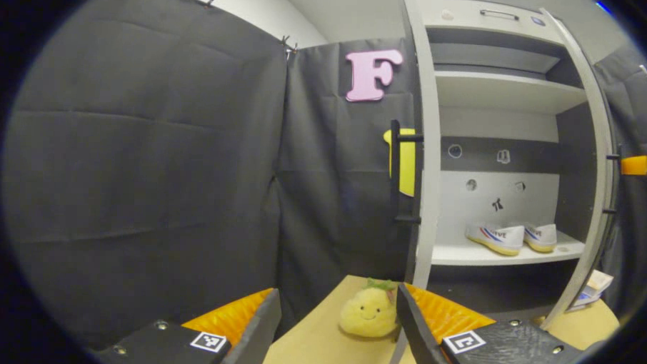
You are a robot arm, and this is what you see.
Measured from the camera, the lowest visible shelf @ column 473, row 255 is 45.5 centimeters away.
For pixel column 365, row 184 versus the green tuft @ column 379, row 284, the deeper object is pixel column 365, row 184.
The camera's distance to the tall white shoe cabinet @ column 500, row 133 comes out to 58.0 centimeters.
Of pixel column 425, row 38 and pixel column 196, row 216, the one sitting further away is pixel column 196, row 216.
